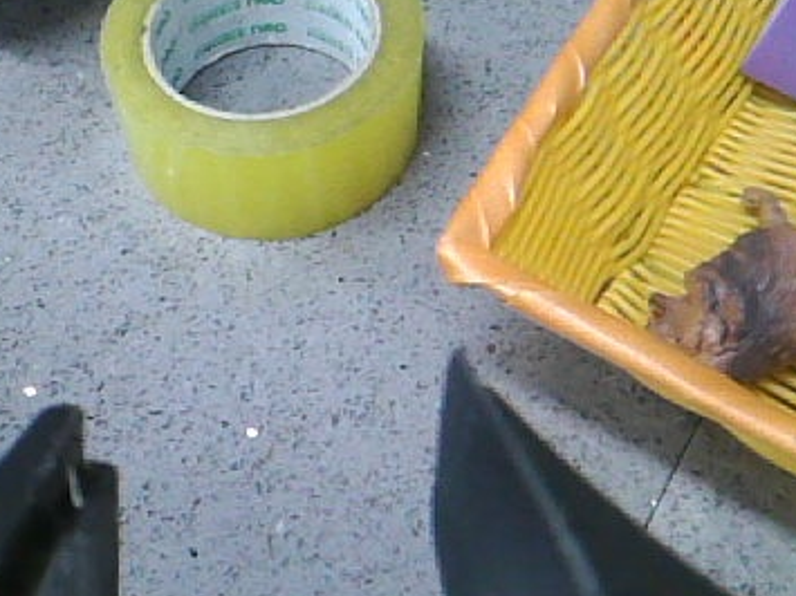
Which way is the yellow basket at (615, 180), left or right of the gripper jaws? Right.
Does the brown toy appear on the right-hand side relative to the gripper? Yep.
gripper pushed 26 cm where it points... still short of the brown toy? Nope.
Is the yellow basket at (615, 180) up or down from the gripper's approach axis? Down.
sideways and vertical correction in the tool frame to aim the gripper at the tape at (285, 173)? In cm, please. Right by 0.8 cm, down by 5.2 cm.
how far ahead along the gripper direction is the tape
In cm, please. 23.2 cm.
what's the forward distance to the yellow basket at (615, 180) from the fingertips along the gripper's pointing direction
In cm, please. 22.0 cm.
